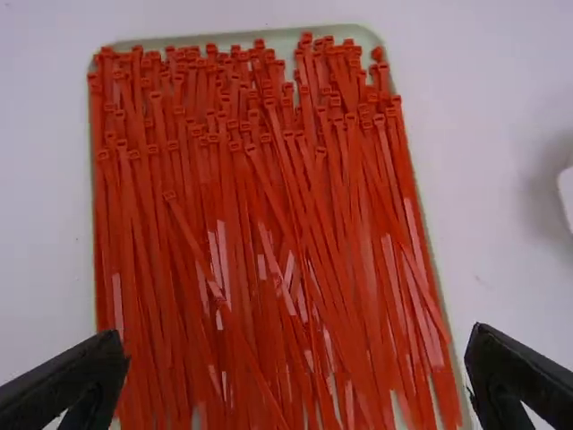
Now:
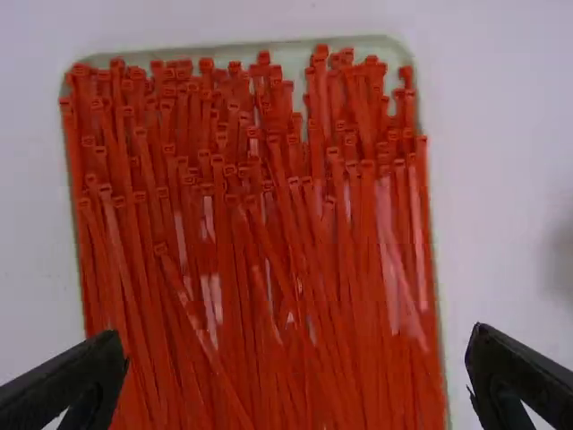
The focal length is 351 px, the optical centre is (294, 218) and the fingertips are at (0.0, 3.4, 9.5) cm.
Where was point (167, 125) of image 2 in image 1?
[179, 92]
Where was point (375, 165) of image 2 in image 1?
[358, 120]
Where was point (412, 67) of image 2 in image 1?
[382, 48]
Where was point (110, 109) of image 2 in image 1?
[130, 82]
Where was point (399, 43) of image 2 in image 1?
[371, 32]
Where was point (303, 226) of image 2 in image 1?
[298, 171]
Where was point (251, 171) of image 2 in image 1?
[251, 126]
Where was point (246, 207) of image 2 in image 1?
[247, 154]
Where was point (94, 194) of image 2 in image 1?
[112, 148]
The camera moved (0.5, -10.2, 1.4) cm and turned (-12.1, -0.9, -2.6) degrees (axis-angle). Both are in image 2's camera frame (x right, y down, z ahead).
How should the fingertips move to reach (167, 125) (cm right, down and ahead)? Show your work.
Match in image 1: (179, 92)
Lens distortion: small
With the camera's turn undone = (179, 92) rotated by (12.1, 0.9, 2.6) degrees = (181, -5)
Shift in y = -5 − 125 = -130 px
Pixels from centre = -5 − 218 = -223 px
Depth = (focal length × move down − pixels from centre × move ahead) ÷ shift = (351 × (-10.2) − (-223) × 1.4) ÷ (-130) = (-3580.2 − (-312.2)) ÷ (-130) = -3268 ÷ (-130) = 25.1 cm
Right of the camera = (x − centre x) × depth ÷ focal length = (167 − 294) × 25.1 ÷ 351 = -9.1 cm
Down from the camera = (y − centre y) × depth ÷ focal length = (125 − 218) × 25.1 ÷ 351 = -6.7 cm
Offset = (right, down, depth) − fingertips = (-9.1, -6.7, 25.1) − (0.0, 3.4, 9.5) = (-9.1, -10.1, 15.6) cm
Would closing now pinch that exact spot? no
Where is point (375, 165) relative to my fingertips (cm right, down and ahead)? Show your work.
Match in image 1: (358, 120)
Lens distortion: small
With the camera's turn undone = (358, 120) rotated by (12.1, 0.9, 2.6) degrees = (376, 37)
Shift in y = 37 − 165 = -128 px
Pixels from centre = 37 − 218 = -181 px
Depth = (focal length × move down − pixels from centre × move ahead) ÷ shift = (351 × (-10.2) − (-181) × 1.4) ÷ (-128) = (-3580.2 − (-253.4)) ÷ (-128) = -3326.8 ÷ (-128) = 26.0 cm
Right of the camera = (x − centre x) × depth ÷ focal length = (375 − 294) × 26.0 ÷ 351 = 6.0 cm
Down from the camera = (y − centre y) × depth ÷ focal length = (165 − 218) × 26.0 ÷ 351 = -3.9 cm
Offset = (right, down, depth) − fingertips = (6.0, -3.9, 26.0) − (0.0, 3.4, 9.5) = (6.0, -7.3, 16.5) cm
Would closing now pinch that exact spot? no
